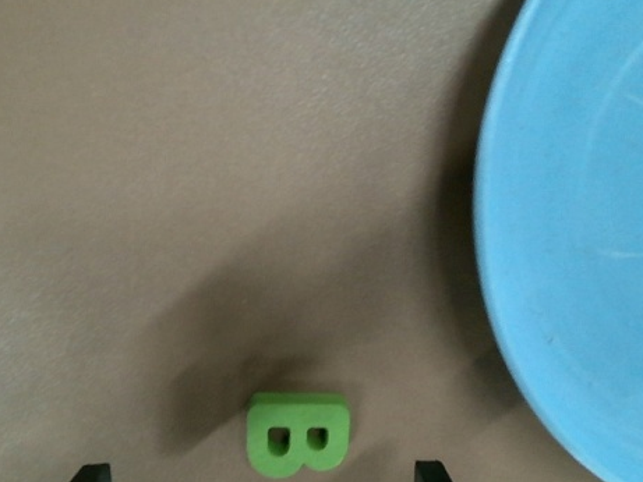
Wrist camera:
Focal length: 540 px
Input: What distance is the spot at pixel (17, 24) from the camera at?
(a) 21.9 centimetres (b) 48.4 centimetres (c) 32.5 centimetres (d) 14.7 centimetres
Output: (d) 14.7 centimetres
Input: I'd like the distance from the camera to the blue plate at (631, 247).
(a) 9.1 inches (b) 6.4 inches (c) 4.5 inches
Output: (b) 6.4 inches
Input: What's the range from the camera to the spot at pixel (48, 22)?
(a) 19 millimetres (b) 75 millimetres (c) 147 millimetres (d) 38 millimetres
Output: (c) 147 millimetres
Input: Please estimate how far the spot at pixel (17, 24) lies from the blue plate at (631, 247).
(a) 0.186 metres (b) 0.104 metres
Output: (a) 0.186 metres
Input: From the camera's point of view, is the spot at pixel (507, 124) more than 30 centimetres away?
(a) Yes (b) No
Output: (b) No
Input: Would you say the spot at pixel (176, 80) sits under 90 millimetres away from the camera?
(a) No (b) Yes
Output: (a) No
